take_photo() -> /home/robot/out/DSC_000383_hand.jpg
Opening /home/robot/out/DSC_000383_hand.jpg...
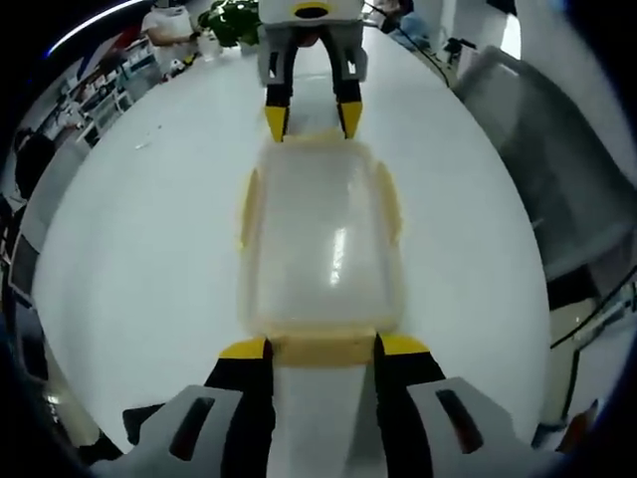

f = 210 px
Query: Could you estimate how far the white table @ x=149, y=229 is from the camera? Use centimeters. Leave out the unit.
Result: 16.4
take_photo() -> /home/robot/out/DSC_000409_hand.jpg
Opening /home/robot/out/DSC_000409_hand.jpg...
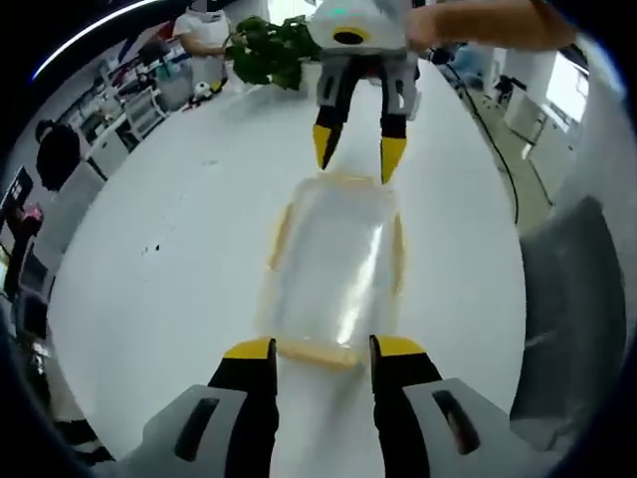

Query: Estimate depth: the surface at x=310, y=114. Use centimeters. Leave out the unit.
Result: 44.5
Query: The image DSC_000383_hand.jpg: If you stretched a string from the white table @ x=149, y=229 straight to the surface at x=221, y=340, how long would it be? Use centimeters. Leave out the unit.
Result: 14.3
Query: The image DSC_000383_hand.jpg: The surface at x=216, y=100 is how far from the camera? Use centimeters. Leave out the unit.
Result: 28.8
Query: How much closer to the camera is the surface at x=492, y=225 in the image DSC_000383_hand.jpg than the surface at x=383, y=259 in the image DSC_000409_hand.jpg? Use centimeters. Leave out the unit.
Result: 9.0
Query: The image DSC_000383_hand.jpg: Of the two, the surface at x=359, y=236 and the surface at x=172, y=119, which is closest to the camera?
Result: surface at x=359, y=236
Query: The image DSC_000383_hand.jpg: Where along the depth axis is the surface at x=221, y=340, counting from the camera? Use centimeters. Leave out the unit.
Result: 12.1
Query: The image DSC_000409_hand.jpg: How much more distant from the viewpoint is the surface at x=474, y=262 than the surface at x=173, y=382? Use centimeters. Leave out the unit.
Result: 6.7
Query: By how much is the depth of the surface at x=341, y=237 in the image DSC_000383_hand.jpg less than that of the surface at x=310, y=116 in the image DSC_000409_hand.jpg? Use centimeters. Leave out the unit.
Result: 28.5
